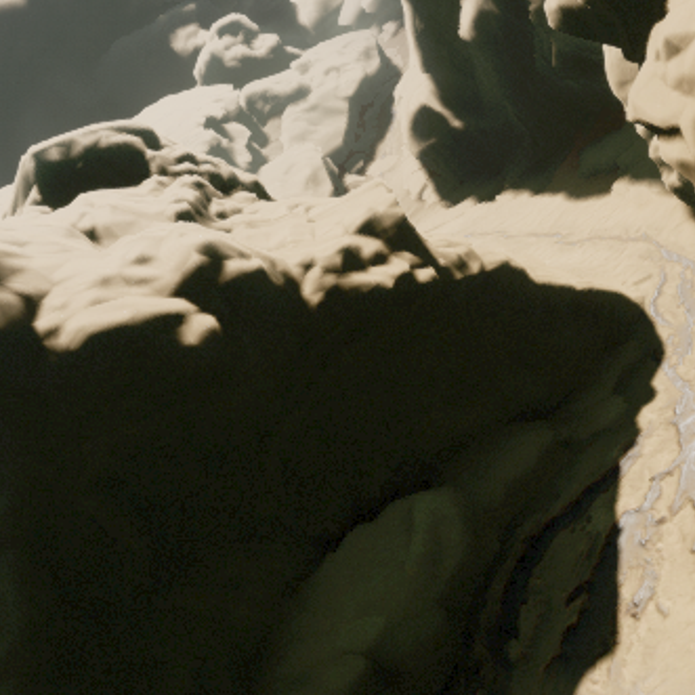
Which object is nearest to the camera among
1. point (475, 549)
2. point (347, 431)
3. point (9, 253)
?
point (9, 253)

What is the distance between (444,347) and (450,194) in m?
27.5

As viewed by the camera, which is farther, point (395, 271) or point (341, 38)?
point (341, 38)

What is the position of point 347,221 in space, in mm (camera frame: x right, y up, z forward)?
(43, 2625, 15568)

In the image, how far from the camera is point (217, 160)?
20394mm

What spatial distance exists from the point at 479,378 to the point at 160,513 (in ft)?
26.9

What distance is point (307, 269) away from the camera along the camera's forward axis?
47.1 ft

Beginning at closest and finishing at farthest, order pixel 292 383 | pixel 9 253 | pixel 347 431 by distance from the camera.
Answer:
pixel 9 253
pixel 292 383
pixel 347 431

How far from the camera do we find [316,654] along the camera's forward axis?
12.0 m

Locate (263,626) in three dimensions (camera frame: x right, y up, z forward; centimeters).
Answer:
(-169, -564, 1283)

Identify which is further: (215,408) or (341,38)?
(341,38)

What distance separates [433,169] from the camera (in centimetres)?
4377

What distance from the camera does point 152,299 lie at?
1143cm

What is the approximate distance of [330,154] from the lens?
55330 millimetres

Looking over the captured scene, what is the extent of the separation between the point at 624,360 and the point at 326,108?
45.8 meters

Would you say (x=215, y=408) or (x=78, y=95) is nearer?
(x=215, y=408)

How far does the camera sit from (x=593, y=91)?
31.9 meters

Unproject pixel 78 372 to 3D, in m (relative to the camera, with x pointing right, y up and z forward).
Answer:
(-4.19, -0.48, 10.86)

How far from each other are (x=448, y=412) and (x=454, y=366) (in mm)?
1146

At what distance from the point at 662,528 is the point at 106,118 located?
76.9 m

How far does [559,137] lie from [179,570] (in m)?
29.6

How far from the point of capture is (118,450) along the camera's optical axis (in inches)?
477

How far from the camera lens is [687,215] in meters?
22.1
